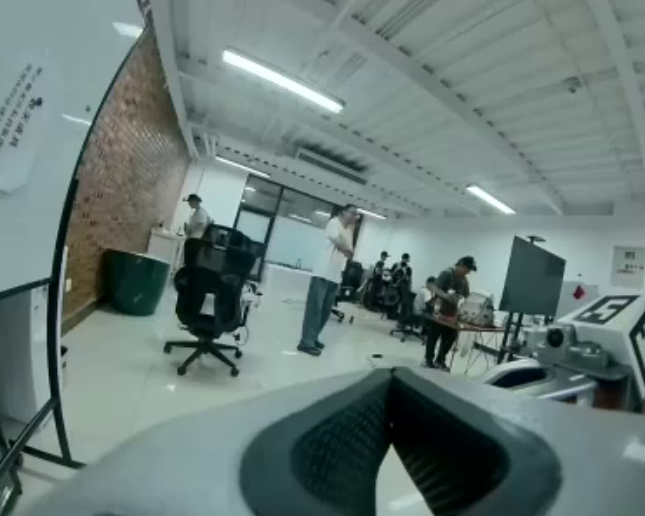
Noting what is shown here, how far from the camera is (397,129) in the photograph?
2.976 metres

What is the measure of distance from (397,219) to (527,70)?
4.053 m

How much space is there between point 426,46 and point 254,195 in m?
3.999

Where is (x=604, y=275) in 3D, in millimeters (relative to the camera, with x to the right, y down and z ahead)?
(3807, 310, 2305)

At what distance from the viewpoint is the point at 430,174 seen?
155.61 inches

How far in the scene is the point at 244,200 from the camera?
496.8cm

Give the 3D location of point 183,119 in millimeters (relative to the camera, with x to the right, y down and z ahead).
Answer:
(-2174, -2016, 3621)

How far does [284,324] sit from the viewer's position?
389.1 centimetres

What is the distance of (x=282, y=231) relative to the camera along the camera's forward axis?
501.4cm

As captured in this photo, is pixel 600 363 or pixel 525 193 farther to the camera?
pixel 525 193

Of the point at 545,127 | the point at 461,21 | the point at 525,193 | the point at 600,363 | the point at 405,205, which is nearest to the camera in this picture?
the point at 600,363

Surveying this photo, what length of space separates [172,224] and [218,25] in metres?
3.881

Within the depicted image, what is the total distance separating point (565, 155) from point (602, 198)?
138.5 centimetres

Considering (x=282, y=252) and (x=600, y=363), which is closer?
(x=600, y=363)

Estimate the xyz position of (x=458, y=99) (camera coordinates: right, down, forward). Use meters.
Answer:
(1.198, -1.500, 1.975)

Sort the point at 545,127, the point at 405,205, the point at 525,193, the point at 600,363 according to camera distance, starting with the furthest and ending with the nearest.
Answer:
the point at 405,205 > the point at 525,193 > the point at 545,127 > the point at 600,363

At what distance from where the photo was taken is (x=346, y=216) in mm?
2905

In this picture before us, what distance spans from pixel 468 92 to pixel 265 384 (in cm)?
307.8

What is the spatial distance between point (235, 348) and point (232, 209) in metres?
3.247

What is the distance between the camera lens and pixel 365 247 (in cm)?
524.6

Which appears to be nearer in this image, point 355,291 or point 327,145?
point 327,145

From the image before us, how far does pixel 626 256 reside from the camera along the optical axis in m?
2.041

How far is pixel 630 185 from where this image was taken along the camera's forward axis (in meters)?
1.780
